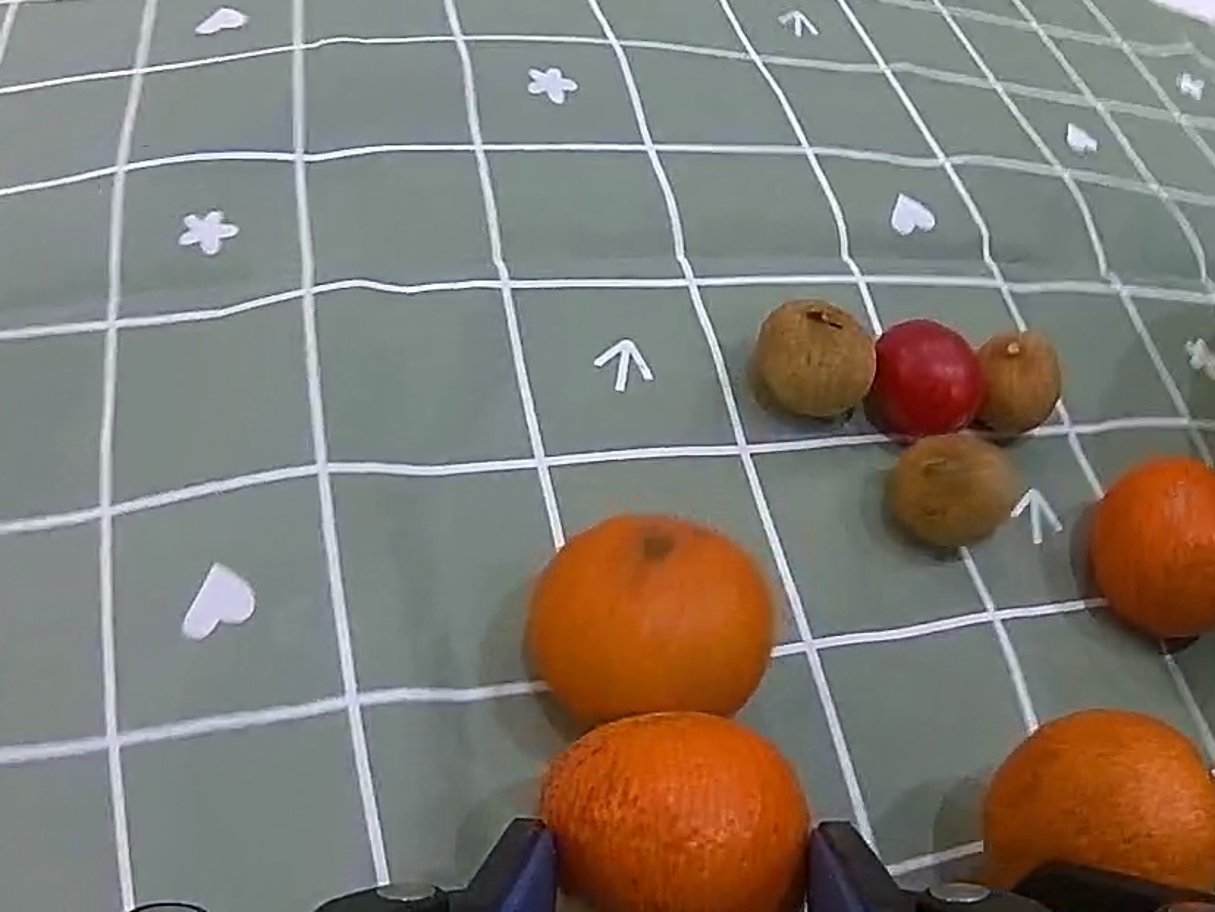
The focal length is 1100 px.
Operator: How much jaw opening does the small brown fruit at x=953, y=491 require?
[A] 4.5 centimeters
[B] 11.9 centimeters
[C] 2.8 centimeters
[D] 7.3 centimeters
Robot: C
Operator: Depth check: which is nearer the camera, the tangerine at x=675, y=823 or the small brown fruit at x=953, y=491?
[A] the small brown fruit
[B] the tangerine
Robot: B
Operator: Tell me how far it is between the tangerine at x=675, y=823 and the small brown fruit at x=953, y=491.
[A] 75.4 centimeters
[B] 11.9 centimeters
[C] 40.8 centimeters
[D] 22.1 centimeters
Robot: B
